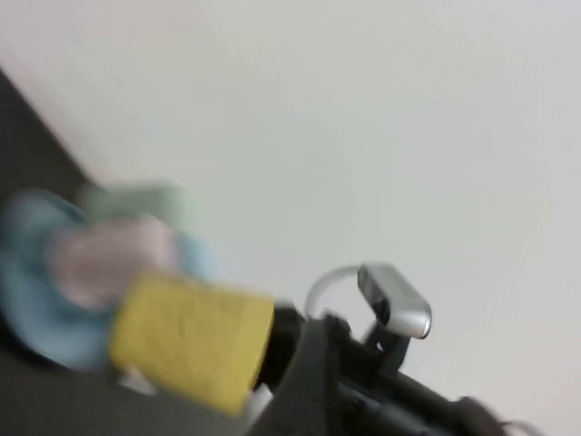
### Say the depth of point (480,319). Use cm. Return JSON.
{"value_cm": 92.8}

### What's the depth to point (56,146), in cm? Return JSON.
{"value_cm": 71.1}

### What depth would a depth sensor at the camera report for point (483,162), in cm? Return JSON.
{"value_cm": 73.5}

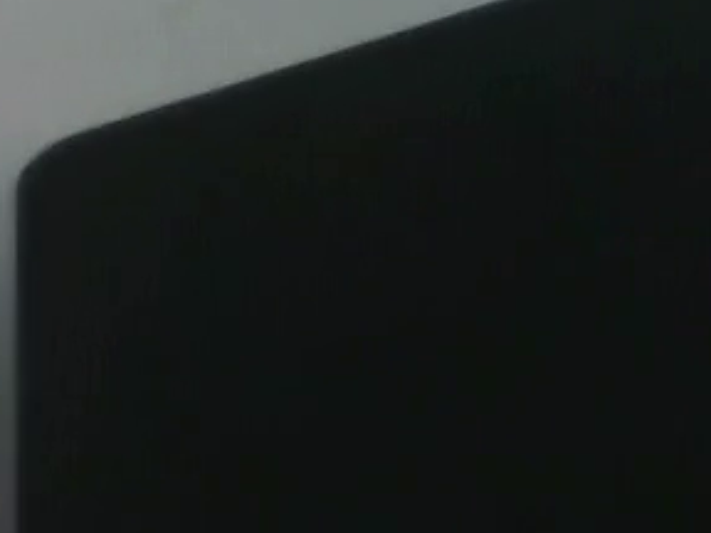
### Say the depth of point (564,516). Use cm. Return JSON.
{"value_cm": 51.8}

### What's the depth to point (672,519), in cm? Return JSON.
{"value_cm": 50.5}

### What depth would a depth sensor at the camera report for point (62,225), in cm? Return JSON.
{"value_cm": 73.4}

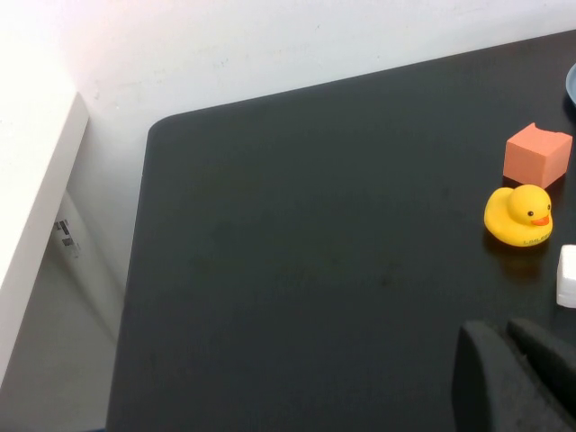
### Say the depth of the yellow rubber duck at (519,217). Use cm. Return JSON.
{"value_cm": 42.9}

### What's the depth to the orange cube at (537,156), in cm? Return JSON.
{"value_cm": 47.8}

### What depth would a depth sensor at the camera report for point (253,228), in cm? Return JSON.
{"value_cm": 51.9}

